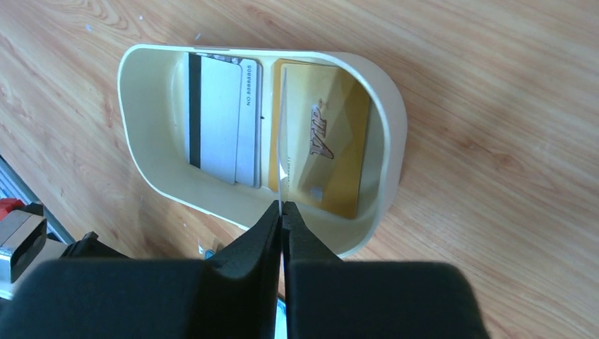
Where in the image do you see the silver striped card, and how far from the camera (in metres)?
column 219, row 116, 0.212 metres
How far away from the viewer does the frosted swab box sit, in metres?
No frosted swab box in this image
